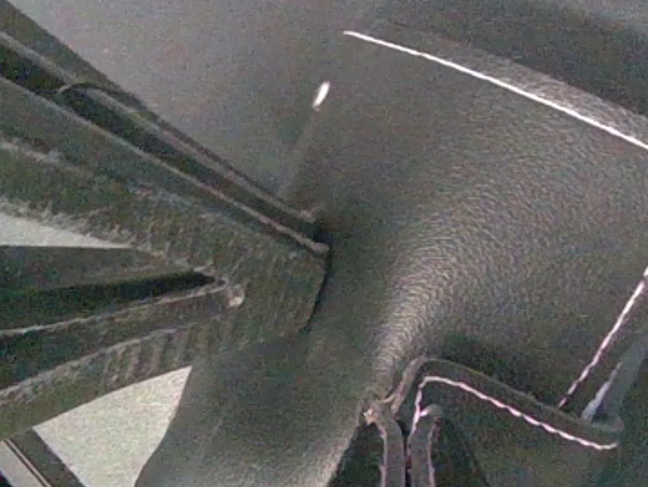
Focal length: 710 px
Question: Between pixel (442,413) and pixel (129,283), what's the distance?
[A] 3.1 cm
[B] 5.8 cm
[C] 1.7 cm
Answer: B

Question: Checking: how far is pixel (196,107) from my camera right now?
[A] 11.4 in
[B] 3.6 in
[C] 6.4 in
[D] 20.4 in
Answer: C

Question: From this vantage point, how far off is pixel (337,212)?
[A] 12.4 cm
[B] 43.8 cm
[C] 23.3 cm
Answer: A

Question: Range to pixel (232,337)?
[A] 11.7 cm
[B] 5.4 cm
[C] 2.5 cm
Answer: A

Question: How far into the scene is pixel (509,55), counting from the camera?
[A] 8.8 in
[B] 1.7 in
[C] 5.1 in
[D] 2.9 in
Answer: C

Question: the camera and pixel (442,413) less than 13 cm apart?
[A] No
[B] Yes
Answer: B

